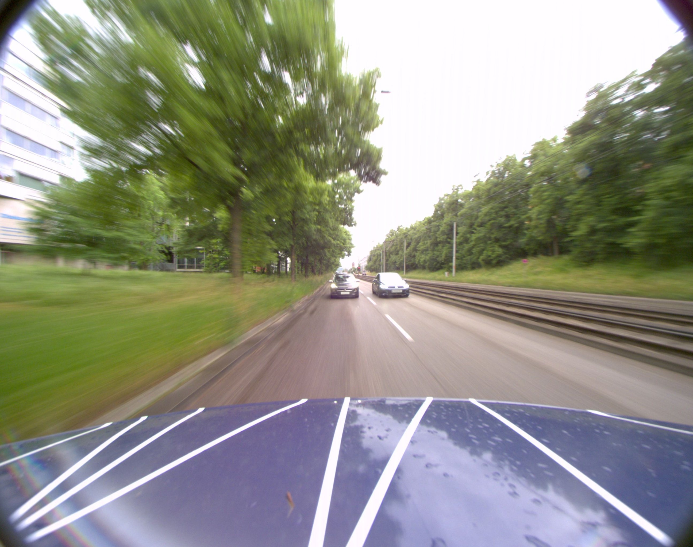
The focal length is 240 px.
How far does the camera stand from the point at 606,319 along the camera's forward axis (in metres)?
8.29

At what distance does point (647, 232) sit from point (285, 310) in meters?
23.8

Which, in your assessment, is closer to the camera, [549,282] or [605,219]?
[605,219]

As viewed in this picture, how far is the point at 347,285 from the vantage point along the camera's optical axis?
15198 millimetres

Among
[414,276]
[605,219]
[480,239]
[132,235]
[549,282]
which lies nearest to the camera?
[132,235]

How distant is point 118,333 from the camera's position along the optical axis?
127 inches

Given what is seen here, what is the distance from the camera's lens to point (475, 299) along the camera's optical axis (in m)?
13.3

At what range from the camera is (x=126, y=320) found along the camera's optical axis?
412cm

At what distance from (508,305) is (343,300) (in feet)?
27.4

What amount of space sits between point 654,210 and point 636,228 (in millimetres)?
1285

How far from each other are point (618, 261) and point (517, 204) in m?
17.9

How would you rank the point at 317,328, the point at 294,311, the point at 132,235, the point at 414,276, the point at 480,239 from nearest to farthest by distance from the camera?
the point at 317,328 < the point at 294,311 < the point at 132,235 < the point at 480,239 < the point at 414,276

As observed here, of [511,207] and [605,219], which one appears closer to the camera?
[605,219]

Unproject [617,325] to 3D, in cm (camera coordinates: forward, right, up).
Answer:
(730, 808, -149)

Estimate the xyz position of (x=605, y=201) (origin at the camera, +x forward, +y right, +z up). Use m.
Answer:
(19.84, 21.04, 6.09)

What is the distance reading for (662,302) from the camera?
14289mm

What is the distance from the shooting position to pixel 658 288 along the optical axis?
15.3 metres

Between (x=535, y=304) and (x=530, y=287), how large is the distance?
15547 mm

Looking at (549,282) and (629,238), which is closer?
(629,238)

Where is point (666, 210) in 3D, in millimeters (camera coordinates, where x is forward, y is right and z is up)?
(15874, 20807, 4285)

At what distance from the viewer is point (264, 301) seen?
7.75m

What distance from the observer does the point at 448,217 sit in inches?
1886

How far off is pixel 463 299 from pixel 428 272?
142 feet
